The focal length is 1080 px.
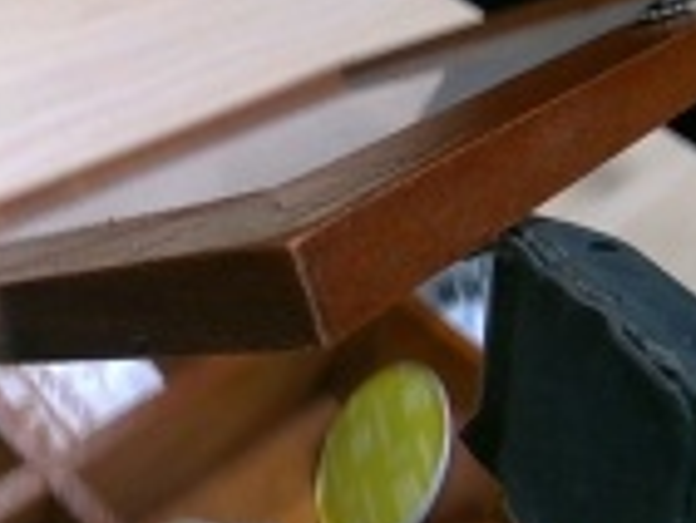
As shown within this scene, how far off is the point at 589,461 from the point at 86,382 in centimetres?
19.9

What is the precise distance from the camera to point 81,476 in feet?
0.772

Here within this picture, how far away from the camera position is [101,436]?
0.240 m

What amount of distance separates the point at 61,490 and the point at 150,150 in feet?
0.445

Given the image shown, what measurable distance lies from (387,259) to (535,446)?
0.021 meters

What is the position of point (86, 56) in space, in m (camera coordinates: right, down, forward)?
(-0.112, -0.088, 0.448)

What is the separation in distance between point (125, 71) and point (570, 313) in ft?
1.264

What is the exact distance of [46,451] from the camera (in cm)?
23.1

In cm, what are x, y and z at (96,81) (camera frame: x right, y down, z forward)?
(-10.6, -7.6, 43.9)

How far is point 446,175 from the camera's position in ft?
0.352

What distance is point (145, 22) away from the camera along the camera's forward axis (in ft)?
1.596

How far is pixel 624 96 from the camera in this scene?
16.0 cm

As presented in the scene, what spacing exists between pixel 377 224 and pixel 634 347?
0.079 feet

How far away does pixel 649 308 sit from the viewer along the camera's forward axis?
90mm

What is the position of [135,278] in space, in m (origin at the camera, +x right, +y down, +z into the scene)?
(-0.020, 0.002, 0.099)

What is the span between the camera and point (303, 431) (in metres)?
0.326

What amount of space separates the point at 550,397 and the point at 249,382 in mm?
196

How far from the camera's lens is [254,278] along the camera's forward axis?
0.092 meters
